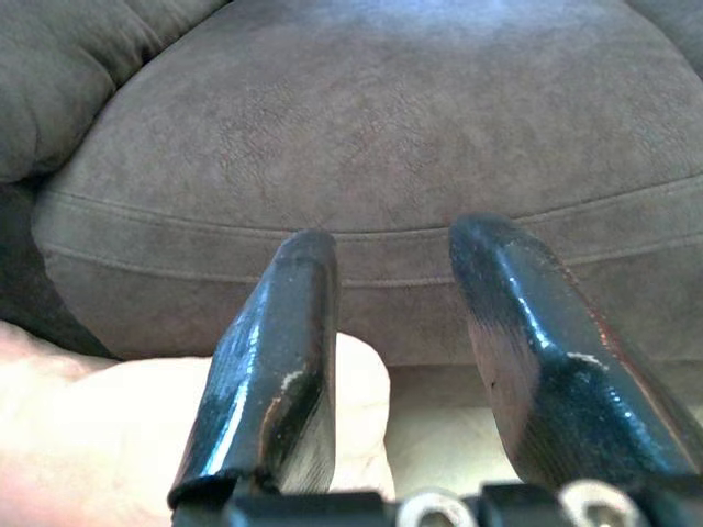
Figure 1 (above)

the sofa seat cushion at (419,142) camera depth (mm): 297
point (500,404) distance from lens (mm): 79
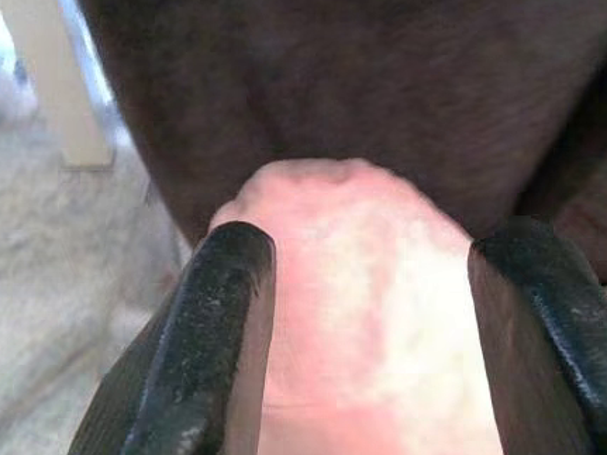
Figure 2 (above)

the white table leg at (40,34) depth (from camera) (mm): 493
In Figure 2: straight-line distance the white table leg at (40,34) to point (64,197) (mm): 187
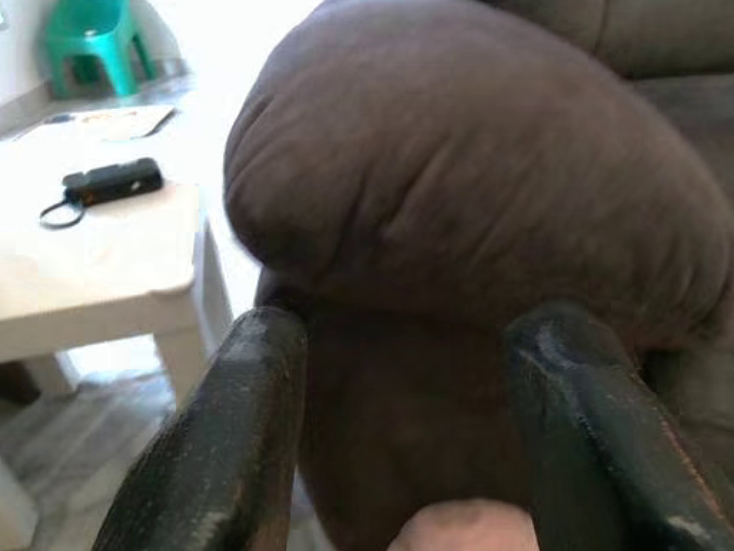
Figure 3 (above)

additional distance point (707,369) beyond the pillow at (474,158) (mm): 93
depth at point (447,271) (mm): 244
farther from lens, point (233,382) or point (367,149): point (367,149)
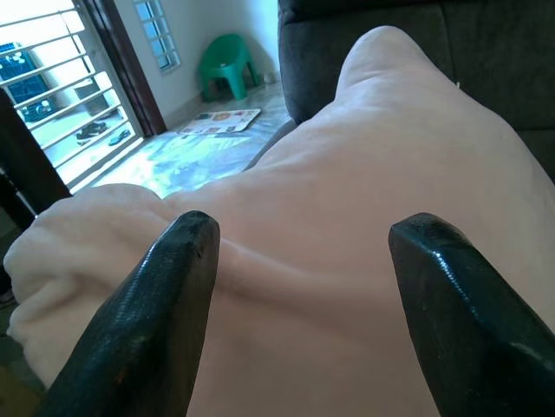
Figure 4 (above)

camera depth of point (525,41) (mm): 494
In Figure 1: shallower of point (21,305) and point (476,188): point (476,188)
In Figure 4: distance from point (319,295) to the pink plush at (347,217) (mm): 42
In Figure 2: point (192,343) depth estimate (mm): 63
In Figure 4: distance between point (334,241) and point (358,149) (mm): 68
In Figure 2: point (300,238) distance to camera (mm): 233
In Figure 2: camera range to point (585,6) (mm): 196
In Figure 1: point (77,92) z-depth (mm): 320
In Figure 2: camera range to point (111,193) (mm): 628
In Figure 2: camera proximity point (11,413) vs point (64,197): point (11,413)
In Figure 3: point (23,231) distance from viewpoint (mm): 675
